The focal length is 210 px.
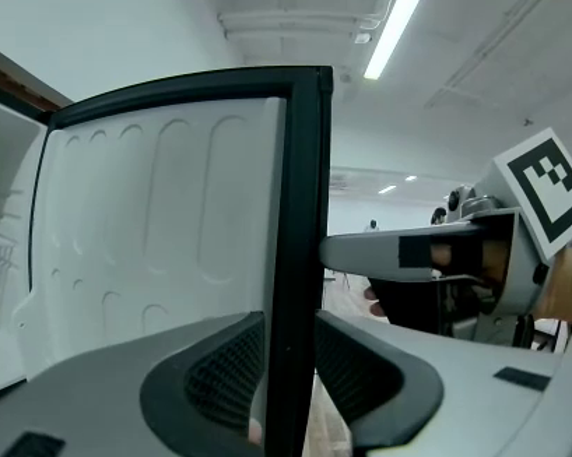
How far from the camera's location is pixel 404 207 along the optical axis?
4231 mm

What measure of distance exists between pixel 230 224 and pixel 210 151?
58 mm

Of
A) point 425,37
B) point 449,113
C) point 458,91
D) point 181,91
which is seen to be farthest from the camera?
point 449,113

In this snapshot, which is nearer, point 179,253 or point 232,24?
point 179,253

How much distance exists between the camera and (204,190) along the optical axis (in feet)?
0.492

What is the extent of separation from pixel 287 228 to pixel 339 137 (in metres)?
3.231

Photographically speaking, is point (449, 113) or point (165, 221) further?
point (449, 113)

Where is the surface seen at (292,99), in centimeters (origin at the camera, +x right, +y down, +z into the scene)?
(0.5, -9.9, 14.5)

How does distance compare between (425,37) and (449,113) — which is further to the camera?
(449,113)

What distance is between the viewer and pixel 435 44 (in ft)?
5.035

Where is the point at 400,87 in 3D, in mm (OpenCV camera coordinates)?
(1645, -1979, 2398)

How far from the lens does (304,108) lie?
145 millimetres

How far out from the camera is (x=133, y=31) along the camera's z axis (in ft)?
1.811

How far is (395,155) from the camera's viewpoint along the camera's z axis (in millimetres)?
2965

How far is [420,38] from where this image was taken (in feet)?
4.993

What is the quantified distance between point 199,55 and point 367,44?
5.384 ft

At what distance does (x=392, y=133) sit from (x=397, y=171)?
0.605m

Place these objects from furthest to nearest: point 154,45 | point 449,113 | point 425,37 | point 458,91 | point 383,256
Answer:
point 449,113
point 458,91
point 425,37
point 154,45
point 383,256

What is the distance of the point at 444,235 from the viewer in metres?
0.105

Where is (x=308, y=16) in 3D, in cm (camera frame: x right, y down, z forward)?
(17.8, -168.6, 120.3)

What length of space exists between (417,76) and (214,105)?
3.285 meters

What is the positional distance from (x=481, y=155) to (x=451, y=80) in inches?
64.76

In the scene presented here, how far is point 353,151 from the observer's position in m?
2.996
